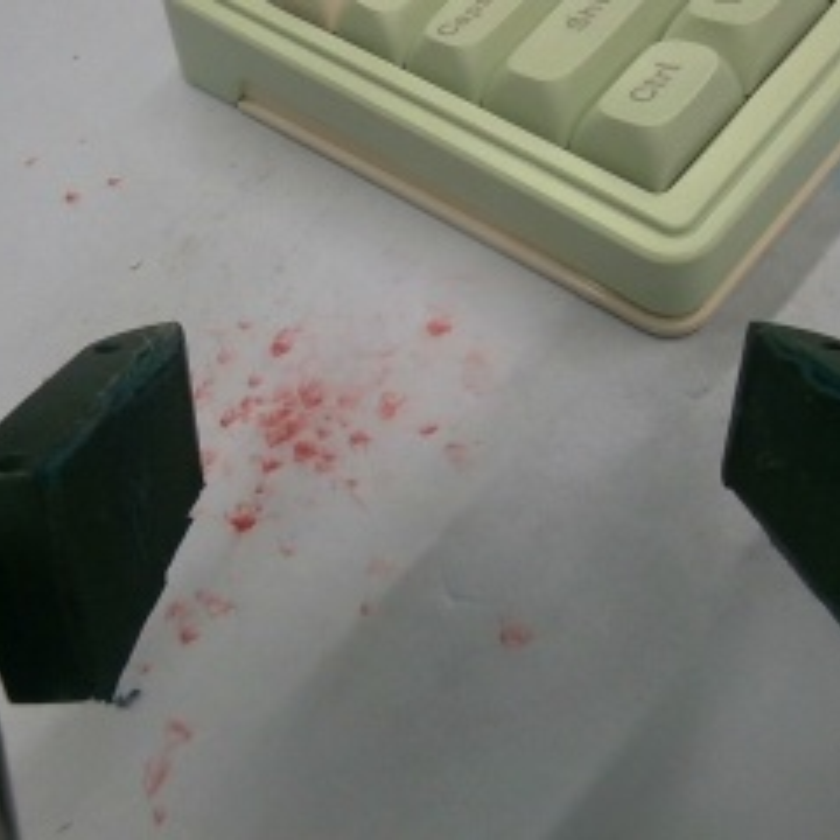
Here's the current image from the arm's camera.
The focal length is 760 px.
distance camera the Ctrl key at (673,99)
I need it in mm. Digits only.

113

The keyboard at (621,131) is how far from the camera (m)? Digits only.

0.115

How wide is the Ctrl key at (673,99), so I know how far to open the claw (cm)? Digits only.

1.6

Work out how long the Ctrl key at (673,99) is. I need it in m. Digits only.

0.023

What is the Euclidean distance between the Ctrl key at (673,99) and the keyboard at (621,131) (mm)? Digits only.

9

